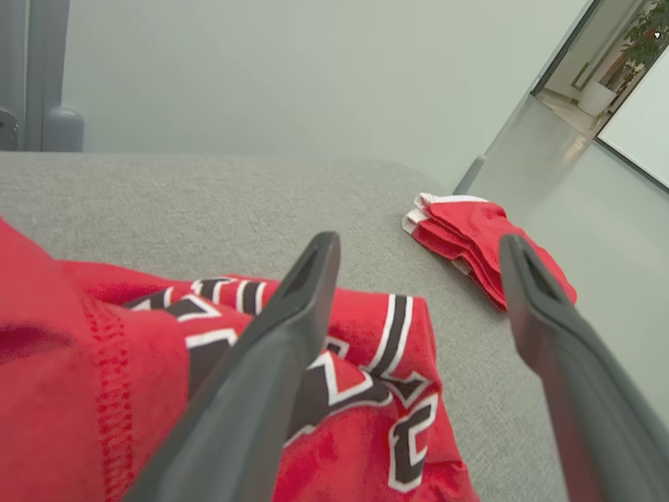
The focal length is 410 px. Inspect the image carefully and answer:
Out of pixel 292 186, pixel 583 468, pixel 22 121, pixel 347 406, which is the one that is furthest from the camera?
pixel 22 121

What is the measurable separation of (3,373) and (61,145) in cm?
59.4

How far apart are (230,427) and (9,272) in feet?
0.274

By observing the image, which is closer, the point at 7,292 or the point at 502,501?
the point at 7,292

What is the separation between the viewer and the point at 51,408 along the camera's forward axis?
3.46 inches

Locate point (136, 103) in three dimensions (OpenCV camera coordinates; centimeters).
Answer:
(-27.1, -20.5, 59.5)

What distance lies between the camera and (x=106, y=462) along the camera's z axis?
8.9cm

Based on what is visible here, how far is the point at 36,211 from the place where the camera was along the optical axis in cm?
26.5

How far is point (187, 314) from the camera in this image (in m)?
0.111

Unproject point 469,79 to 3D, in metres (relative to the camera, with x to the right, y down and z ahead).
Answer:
(0.307, -0.394, 0.874)

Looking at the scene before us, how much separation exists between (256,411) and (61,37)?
59.0 cm

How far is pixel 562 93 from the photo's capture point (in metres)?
3.847

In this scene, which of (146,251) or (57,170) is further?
(57,170)

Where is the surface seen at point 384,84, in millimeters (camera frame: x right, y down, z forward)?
(96, -326, 771)

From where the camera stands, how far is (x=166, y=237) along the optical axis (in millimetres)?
283

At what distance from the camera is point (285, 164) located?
441 mm

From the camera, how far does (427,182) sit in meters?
0.551

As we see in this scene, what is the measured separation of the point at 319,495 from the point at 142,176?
11.22 inches

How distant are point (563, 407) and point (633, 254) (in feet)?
7.651

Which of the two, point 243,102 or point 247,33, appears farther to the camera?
point 243,102

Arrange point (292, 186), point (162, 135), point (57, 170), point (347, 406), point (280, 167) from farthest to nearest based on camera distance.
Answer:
point (162, 135)
point (280, 167)
point (292, 186)
point (57, 170)
point (347, 406)

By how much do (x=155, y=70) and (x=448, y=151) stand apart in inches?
28.07

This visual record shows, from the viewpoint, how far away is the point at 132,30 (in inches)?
20.60
